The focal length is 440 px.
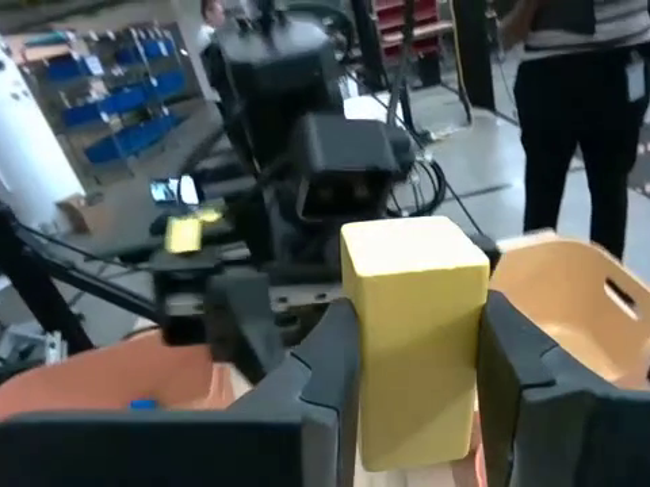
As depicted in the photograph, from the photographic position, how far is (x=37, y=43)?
15.232 feet

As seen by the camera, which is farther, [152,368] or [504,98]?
[504,98]

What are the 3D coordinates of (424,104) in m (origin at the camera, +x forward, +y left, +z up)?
(4.431, -1.019, 1.415)

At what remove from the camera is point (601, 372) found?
0.457 m

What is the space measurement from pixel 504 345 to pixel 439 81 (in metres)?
4.990

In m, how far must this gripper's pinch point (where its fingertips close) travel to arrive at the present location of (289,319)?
0.133

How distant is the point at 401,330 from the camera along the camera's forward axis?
9.4 centimetres

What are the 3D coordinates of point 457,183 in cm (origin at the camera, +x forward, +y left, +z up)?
(304.4, -93.1, 42.3)

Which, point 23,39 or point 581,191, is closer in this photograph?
point 581,191

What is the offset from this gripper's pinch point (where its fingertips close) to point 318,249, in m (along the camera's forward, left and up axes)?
(0.123, 0.020, 0.016)

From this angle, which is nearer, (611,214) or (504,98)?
(611,214)

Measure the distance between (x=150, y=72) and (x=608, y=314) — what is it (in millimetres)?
5453

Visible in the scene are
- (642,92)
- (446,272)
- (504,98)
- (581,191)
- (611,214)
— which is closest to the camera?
(446,272)

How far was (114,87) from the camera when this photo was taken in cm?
484.3

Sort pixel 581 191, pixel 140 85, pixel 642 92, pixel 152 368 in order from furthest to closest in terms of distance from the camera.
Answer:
pixel 140 85, pixel 581 191, pixel 642 92, pixel 152 368

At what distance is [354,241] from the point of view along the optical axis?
10.4 cm

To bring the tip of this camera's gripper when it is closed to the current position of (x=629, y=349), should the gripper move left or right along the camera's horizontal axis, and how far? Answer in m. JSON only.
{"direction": "right", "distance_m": 0.293}

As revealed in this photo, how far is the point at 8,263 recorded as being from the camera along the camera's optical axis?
1.893ft

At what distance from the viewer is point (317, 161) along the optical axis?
0.194 meters

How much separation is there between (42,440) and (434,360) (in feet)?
0.253

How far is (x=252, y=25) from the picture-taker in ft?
0.801

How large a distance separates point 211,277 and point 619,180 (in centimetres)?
156.2

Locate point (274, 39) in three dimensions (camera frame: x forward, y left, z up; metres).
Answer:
(0.238, 0.027, 0.109)

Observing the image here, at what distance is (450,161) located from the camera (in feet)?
11.290

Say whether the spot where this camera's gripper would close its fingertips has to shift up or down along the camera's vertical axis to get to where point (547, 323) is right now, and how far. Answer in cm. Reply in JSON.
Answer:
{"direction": "down", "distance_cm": 8.2}

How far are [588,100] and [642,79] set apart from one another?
0.148 meters

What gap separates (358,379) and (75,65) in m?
5.580
